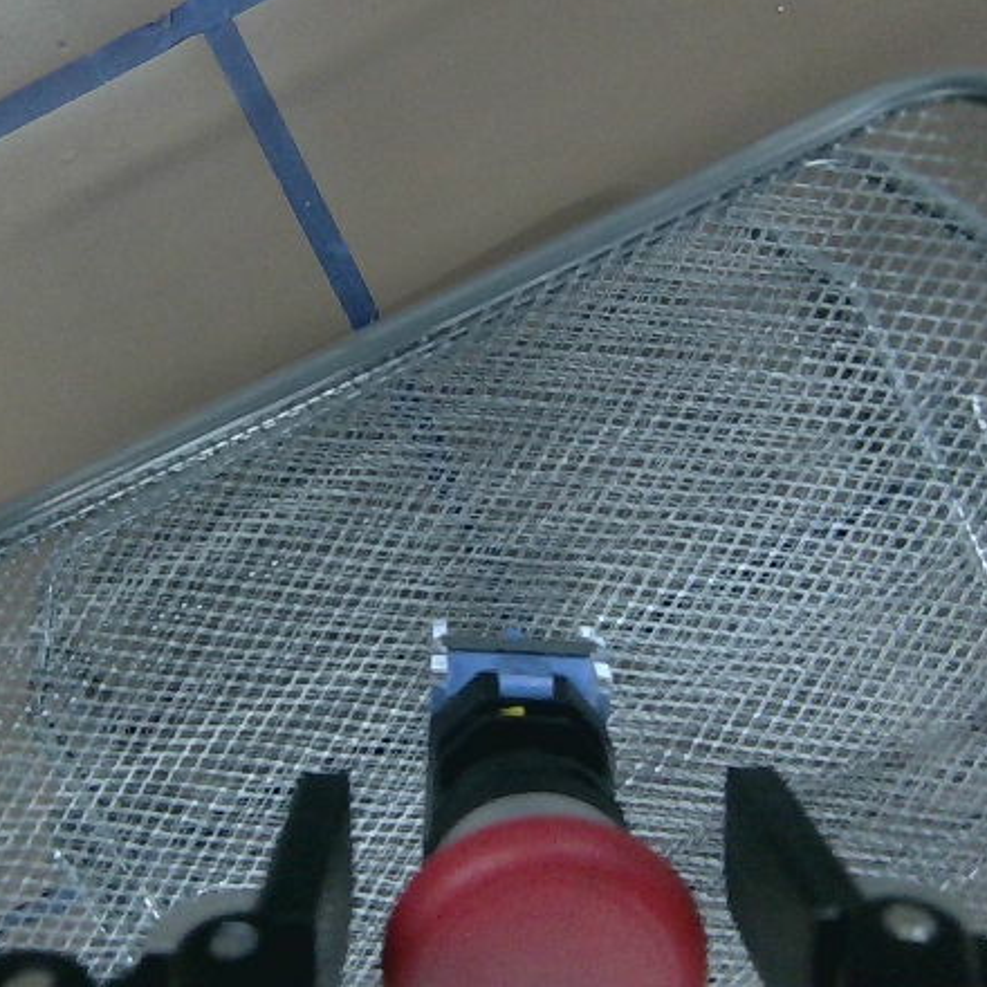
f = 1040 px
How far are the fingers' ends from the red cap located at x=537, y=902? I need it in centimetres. 3.4 cm away.
